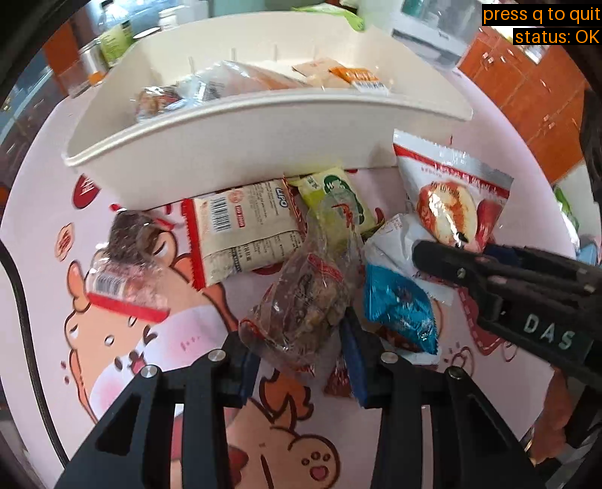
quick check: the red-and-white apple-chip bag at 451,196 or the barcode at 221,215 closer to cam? red-and-white apple-chip bag
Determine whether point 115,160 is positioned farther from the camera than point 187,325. No
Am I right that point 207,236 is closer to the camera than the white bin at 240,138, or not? No
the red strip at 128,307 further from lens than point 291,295 Yes
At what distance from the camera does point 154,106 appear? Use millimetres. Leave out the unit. 142
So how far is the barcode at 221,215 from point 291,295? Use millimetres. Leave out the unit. 89
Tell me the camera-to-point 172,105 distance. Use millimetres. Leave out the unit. 152
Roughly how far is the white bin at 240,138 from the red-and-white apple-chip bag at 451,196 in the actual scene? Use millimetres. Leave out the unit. 131
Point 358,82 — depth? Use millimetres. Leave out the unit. 198
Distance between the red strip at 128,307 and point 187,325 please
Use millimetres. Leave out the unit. 51
